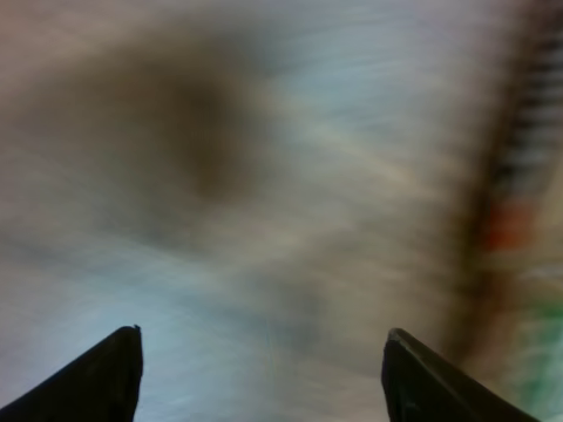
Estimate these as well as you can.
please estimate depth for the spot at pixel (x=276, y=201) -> 12.2 centimeters
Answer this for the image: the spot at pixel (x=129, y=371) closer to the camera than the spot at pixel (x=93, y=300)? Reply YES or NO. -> YES
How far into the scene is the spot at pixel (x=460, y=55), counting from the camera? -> 11.9 centimeters
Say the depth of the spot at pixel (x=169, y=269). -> 12.2 centimeters
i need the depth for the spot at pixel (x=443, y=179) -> 12.8 centimeters
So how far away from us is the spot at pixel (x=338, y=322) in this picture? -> 13.5 centimeters
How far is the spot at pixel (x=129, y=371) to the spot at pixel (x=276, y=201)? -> 6.3 centimeters
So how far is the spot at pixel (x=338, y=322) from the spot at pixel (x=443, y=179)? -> 6.0 centimeters
